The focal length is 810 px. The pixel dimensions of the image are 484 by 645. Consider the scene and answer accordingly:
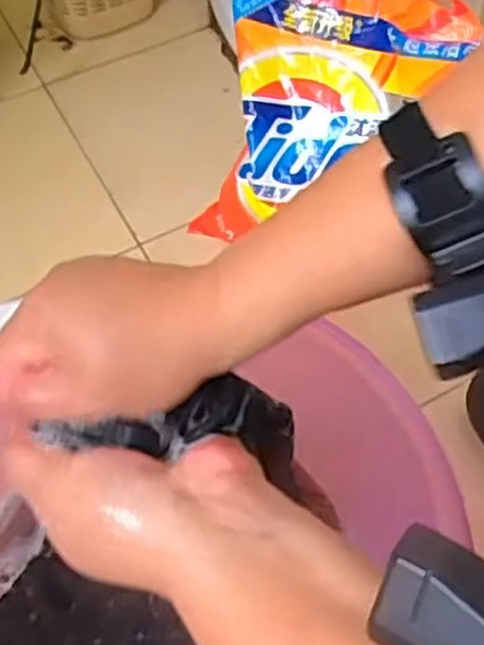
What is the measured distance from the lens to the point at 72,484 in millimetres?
319

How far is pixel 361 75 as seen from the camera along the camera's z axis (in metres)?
0.728

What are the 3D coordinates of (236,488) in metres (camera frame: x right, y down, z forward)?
(-0.002, 0.061, 0.313)

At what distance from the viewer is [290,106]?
0.744m

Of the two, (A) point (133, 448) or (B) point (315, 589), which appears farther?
(A) point (133, 448)

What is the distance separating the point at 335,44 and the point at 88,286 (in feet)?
1.587

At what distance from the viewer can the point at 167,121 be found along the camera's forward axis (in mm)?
1020

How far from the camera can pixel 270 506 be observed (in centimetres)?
30.9

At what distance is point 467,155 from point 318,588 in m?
0.163

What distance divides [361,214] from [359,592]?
13.8 cm

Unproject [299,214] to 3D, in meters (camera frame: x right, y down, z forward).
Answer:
(0.024, -0.046, 0.335)

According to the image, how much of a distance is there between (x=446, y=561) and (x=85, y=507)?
141 mm

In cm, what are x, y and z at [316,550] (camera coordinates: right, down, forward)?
(2.7, 8.0, 29.6)

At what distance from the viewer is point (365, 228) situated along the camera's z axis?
31.6 centimetres

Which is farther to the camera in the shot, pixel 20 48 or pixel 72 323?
pixel 20 48

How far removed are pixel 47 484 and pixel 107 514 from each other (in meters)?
0.032

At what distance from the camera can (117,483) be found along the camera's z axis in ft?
1.027

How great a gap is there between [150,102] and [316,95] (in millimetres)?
346

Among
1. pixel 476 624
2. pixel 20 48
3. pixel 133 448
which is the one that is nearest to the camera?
pixel 476 624

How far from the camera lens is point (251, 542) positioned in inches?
11.63

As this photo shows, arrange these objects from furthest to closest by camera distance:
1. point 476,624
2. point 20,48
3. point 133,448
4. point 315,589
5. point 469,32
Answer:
point 20,48
point 469,32
point 133,448
point 315,589
point 476,624

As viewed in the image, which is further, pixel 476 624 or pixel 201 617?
pixel 201 617

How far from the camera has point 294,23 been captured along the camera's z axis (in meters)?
0.740
